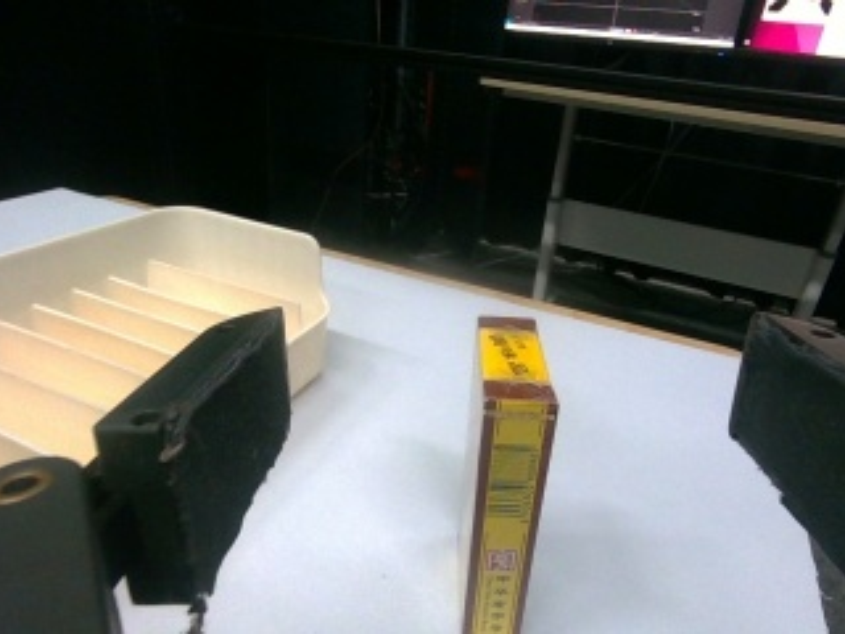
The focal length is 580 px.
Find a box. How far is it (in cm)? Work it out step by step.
Pixel: (508, 468)
Edge pixels: (476, 474), (545, 478)
Apparent span = sqrt((545 - 476)**2 + (478 - 474)**2) = 69 px
Actual span ~ 2.3 cm
Depth = focal length * actual span / apparent span = 580 * 2.3 / 69 = 19.3 cm
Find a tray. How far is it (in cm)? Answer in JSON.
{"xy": [56, 347], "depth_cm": 29.2}
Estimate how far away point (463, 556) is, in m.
0.23
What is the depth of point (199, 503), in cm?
6.8
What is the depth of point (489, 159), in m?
2.14
